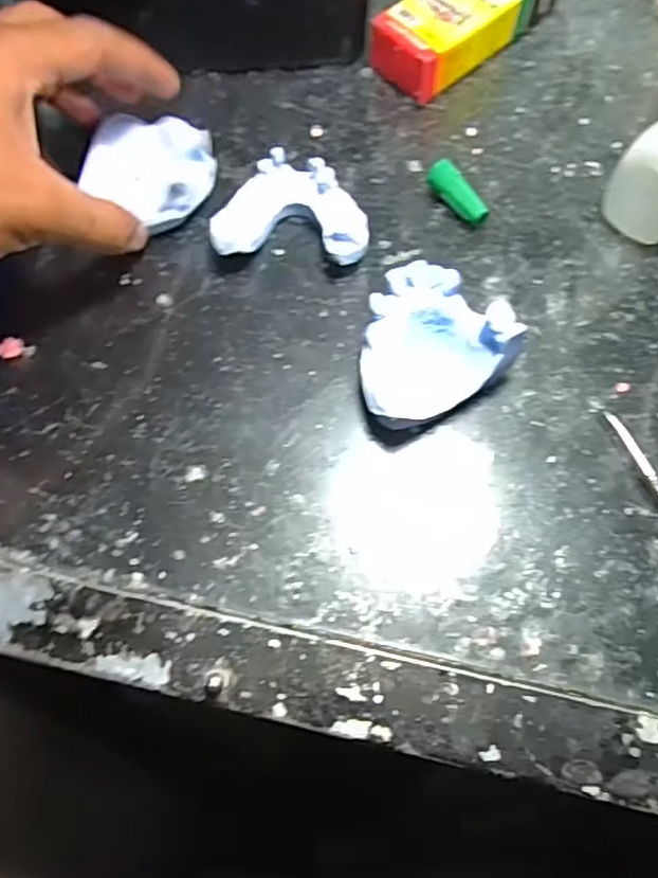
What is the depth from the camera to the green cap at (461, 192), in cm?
30.2
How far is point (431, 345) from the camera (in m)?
0.248
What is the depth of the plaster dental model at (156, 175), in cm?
30.1
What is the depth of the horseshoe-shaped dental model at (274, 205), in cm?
29.4
